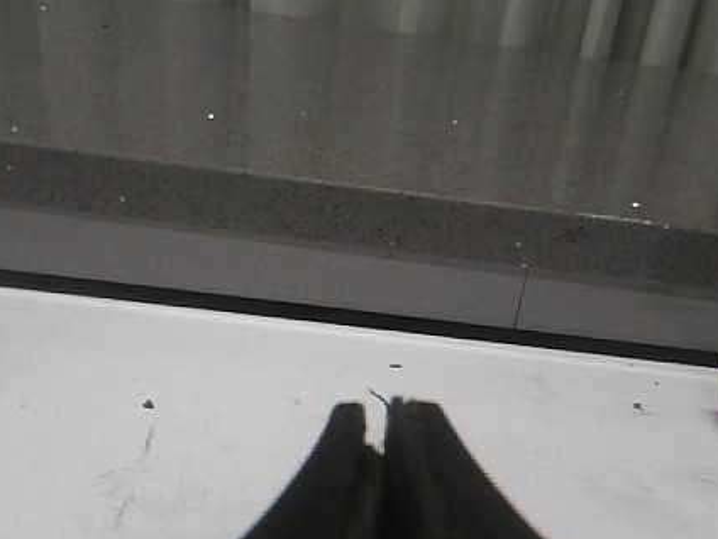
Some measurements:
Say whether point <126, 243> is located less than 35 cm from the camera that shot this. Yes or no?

no

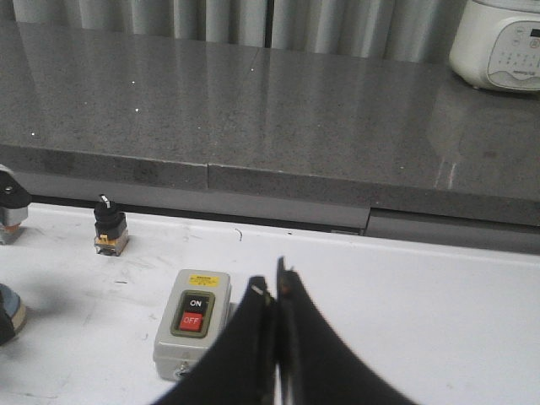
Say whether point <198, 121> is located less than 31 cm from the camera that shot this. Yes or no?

no

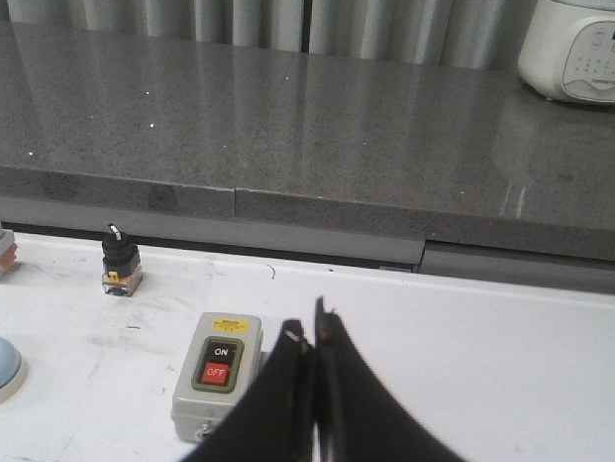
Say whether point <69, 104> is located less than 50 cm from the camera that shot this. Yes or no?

no

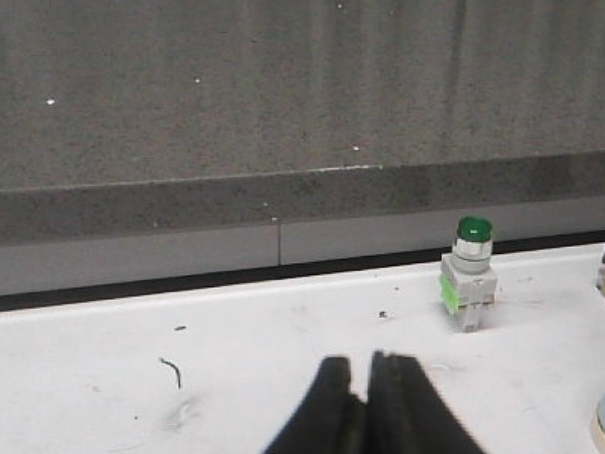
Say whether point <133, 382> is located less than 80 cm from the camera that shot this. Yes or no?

yes

